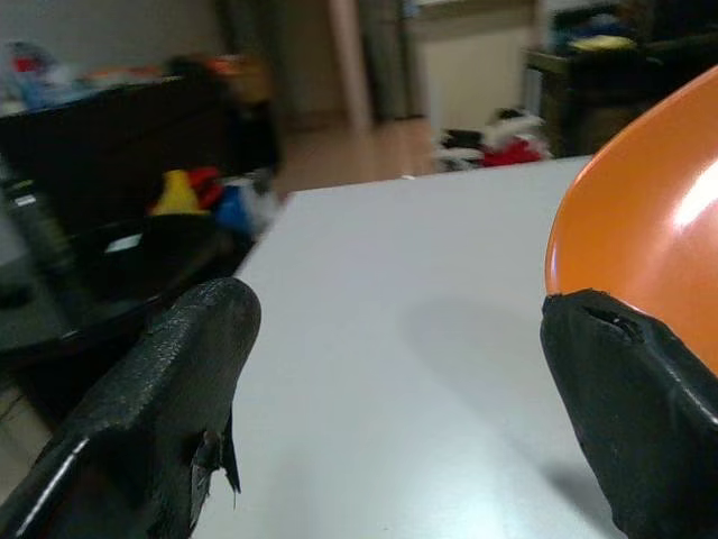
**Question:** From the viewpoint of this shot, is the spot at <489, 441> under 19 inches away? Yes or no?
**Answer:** Yes

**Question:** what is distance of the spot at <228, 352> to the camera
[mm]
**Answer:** Approximately 85 millimeters

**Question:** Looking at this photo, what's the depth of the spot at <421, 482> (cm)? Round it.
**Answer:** Approximately 25 centimeters

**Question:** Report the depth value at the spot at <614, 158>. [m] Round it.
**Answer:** Approximately 0.20 meters

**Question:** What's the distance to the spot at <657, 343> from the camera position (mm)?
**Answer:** Approximately 70 millimeters

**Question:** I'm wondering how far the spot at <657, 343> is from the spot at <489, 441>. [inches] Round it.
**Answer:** Approximately 8 inches

